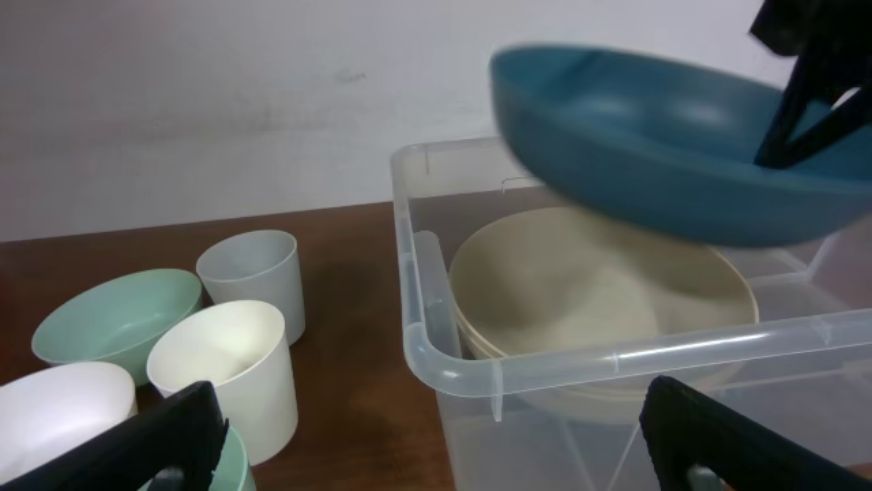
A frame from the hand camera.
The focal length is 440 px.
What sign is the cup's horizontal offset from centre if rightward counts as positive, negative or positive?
Negative.
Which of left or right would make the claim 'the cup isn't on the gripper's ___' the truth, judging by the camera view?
Right.
